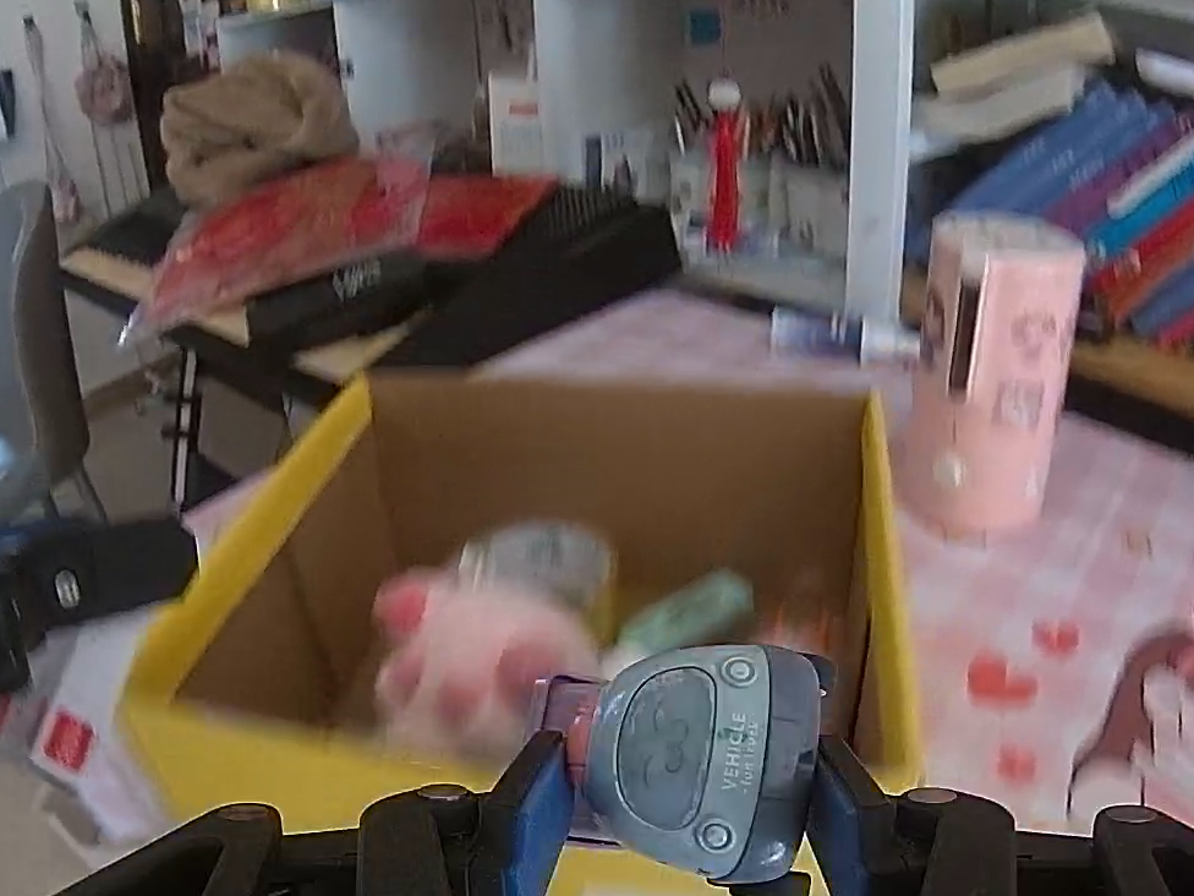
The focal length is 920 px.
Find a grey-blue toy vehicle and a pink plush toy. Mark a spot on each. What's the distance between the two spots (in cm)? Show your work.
Grey-blue toy vehicle: at (704, 766), depth ≈ 12.3 cm
Pink plush toy: at (471, 668), depth ≈ 29.5 cm
Offset in the image plane ≈ 7.3 cm
Depth offset = 29.5 - 12.3 = 17.2 cm
Total distance = sqrt(offset in the image plane^2 + depth offset^2) = sqrt(7.3^2 + 17.2^2) = 18.7 cm
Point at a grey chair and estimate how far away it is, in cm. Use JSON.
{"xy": [12, 362], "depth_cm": 116.2}
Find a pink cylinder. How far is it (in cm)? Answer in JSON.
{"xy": [997, 375], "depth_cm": 43.4}
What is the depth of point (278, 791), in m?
0.243
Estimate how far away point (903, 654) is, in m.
0.248
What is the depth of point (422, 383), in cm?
40.0
